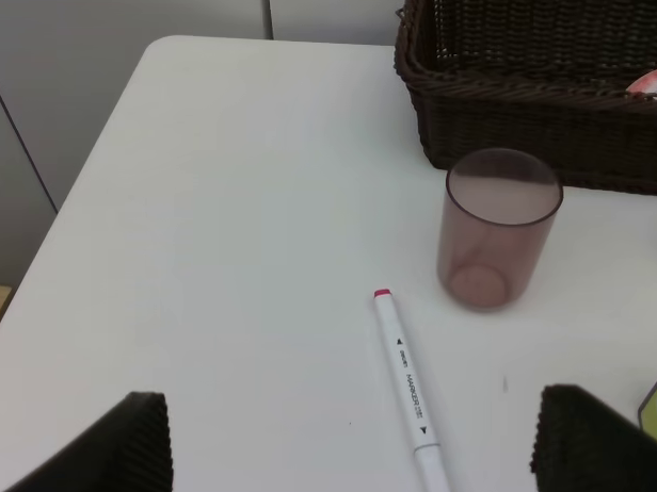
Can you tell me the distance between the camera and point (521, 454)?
1.138 ft

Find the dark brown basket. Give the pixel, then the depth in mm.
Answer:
[522, 120], 431 mm

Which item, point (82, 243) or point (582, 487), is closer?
point (582, 487)

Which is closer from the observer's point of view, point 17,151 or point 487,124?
point 487,124

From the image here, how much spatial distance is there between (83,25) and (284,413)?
48.8cm

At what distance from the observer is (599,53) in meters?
0.564

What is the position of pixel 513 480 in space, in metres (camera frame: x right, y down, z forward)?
(0.095, 0.121, 0.338)

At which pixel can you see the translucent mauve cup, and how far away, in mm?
[499,228], 341 mm

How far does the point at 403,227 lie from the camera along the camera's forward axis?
1.491ft

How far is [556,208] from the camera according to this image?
0.337 metres

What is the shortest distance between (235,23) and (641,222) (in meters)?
0.408

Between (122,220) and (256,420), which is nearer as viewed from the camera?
(256,420)

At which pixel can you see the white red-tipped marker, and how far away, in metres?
(414,392), 0.359 metres

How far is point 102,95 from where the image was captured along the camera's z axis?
2.394 ft

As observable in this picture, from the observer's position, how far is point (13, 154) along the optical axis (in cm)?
83.6

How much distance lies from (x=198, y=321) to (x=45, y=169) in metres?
0.544

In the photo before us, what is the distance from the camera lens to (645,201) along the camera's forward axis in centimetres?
46.4

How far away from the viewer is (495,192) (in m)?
0.372

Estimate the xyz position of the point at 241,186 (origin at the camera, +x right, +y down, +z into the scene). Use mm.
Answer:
(-65, -44, 485)

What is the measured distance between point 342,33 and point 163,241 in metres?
0.297
